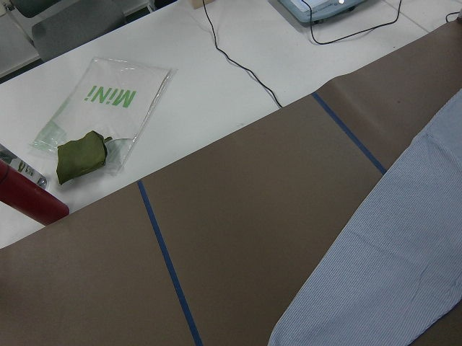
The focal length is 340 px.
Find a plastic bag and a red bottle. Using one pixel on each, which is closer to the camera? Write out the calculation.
Plastic bag: at (101, 116), depth ≈ 93.2 cm
Red bottle: at (25, 198), depth ≈ 67.3 cm
Depths: 67.3 < 93.2
Closer: red bottle
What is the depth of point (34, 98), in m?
1.03
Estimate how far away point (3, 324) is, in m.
0.58
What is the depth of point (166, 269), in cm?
57.1
